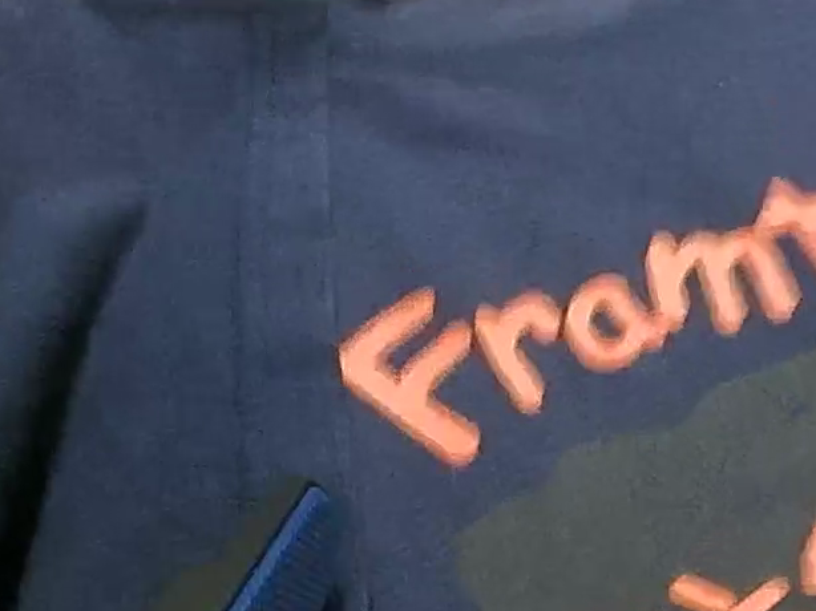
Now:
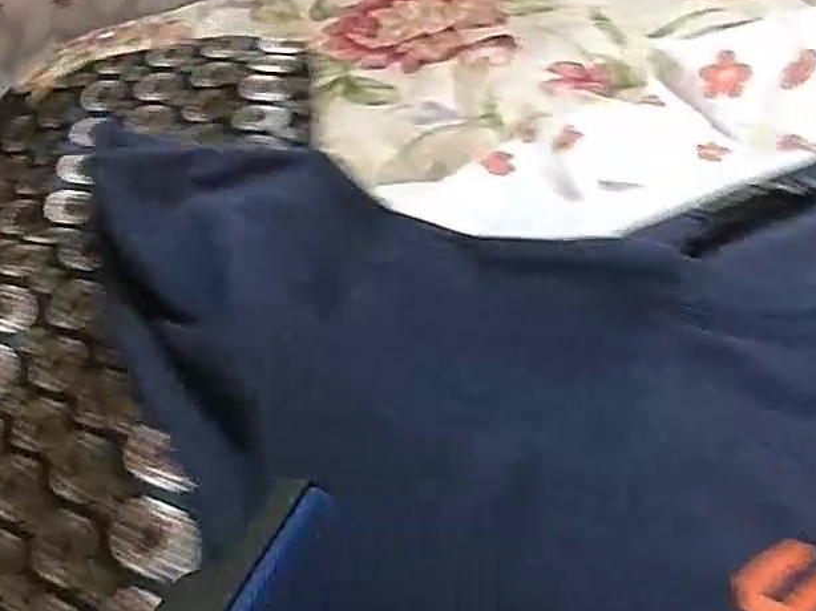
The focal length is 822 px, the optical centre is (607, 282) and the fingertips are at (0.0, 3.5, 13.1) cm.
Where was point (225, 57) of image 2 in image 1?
out of view
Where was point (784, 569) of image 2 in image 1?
[407, 327]
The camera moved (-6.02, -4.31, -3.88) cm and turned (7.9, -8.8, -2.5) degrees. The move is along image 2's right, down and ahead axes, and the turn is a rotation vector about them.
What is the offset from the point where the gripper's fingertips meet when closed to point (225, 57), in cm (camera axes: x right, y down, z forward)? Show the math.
Match in image 1: out of view, so can't triangulate
Depth ~ 27.2 cm
Right of the camera ~ -14.1 cm
Down from the camera ~ -8.3 cm
Offset = (right, down, depth) - fingertips = (-14.1, -8.3, 27.2) - (0.0, 3.5, 13.1) = (-14.1, -11.8, 14.1) cm
Would the fingertips close on that exact spot? no
